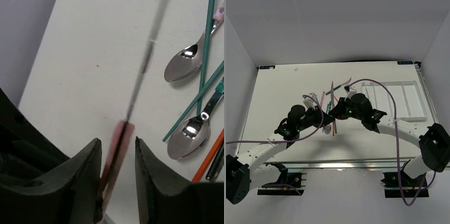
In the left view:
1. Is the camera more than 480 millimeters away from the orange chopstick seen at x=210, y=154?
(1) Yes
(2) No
2
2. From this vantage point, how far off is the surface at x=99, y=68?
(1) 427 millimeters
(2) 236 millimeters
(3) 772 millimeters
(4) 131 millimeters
1
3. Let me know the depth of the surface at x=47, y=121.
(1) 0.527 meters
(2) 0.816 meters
1
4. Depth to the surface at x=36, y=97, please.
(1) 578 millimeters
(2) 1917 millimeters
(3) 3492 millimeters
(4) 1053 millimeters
1
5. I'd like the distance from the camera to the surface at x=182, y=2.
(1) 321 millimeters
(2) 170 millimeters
1
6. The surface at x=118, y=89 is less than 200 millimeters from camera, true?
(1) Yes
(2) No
2
